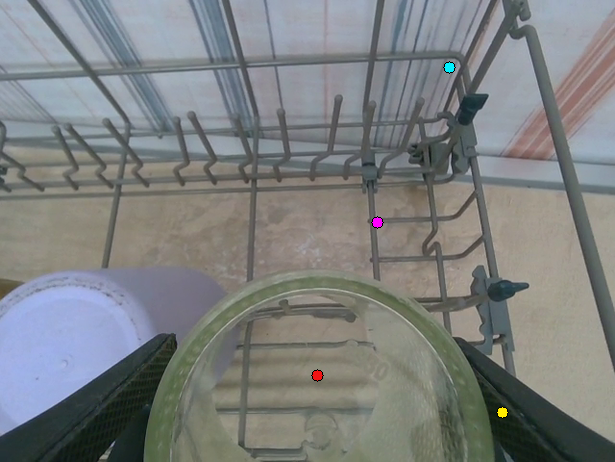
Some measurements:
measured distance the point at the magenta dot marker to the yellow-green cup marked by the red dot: 0.13 meters.
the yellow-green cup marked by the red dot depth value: 0.27 meters.
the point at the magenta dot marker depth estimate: 0.31 meters.
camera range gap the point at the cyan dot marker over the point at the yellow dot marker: 0.19 meters.
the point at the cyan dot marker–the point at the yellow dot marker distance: 0.25 meters.
